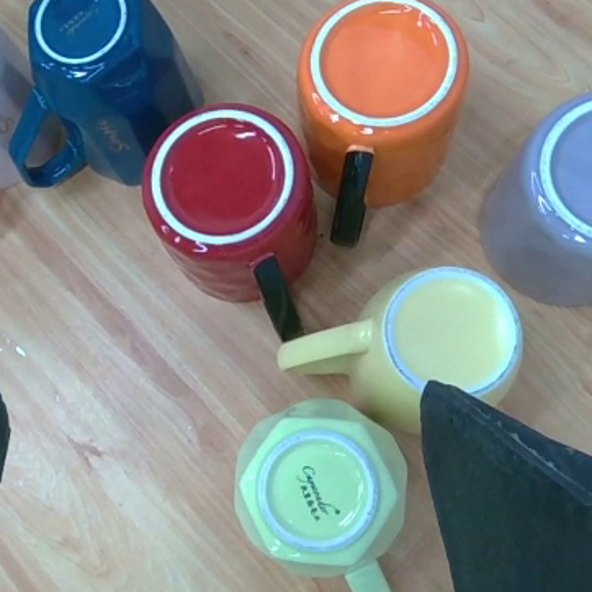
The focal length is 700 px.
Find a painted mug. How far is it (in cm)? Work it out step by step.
Pixel: (383, 56)
Edge pixels: (304, 126), (459, 106)
Size in the image = sqrt((459 - 304)**2 + (126 - 106)**2) = 156 px
True size ~ 7.4 cm
Depth = focal length * true size / size in the image = 700 * 7.4 / 156 = 33.2 cm
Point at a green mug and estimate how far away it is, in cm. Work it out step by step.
Pixel: (321, 461)
Edge pixels: (296, 571), (393, 437)
Size in the image = sqrt((393 - 296)**2 + (571 - 437)**2) = 165 px
True size ~ 6.8 cm
Depth = focal length * true size / size in the image = 700 * 6.8 / 165 = 28.8 cm
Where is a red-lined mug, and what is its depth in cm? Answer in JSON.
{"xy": [229, 192], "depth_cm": 33.8}
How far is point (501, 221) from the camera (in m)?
0.359
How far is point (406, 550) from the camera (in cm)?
37.6
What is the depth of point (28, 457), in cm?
41.8
